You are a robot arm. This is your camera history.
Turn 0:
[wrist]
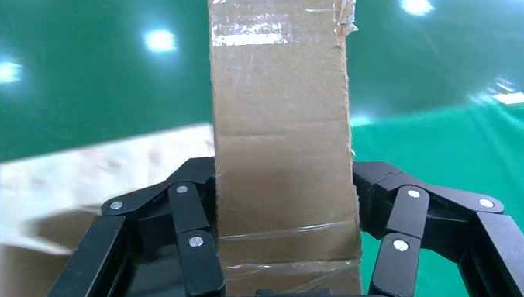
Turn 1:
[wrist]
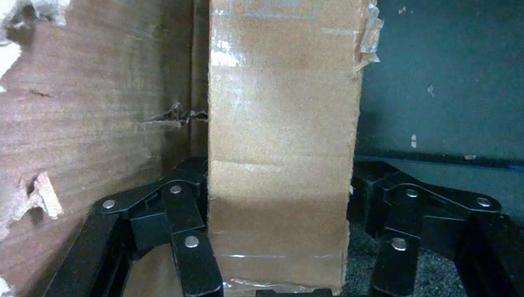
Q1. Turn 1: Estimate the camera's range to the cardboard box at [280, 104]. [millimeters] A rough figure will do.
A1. approximately 122 millimeters

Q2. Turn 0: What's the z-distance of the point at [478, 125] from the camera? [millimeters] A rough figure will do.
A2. approximately 741 millimeters

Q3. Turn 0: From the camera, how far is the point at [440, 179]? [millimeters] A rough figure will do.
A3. approximately 689 millimeters

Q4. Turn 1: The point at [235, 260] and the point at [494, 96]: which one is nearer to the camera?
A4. the point at [235, 260]

